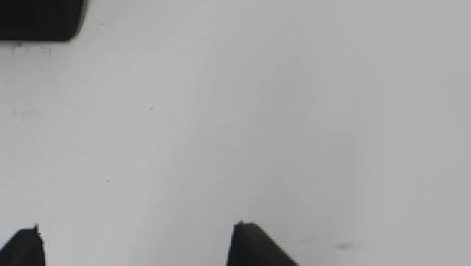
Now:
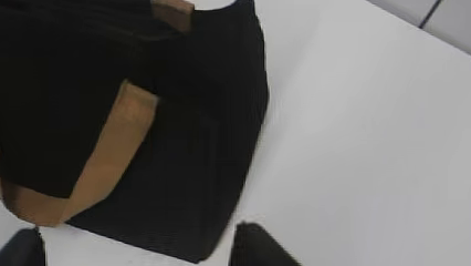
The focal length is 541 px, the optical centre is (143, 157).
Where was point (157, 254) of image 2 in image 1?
[22, 46]
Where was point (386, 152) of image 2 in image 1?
out of view
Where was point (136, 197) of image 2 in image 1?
out of view
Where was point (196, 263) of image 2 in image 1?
[63, 41]
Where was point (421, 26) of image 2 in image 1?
out of view
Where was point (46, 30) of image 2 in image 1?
out of view
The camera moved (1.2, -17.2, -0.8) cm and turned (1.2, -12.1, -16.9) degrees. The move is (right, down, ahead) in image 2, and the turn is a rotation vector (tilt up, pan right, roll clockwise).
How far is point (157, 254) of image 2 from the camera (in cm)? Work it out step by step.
In image 1: (22, 46)
Lens distortion: small
Corrected for the turn = (22, 46) rotated by (-1.2, 12.1, 16.9) degrees = (172, 46)
Disparity in y = 46 - 254 = -208 px
Pixels from centre = 46 - 157 = -111 px
Depth = (focal length · move down - pixels from centre · move ahead) / disparity = (541 · (-17.2) - (-111) · (-0.8)) / (-208) = (-9305.2 - 88.8) / (-208) = -9394 / (-208) = 45.2 cm
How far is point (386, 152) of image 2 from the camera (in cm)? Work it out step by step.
In image 1: out of view, so can't triangulate
Depth by eye ≈ 46.4 cm
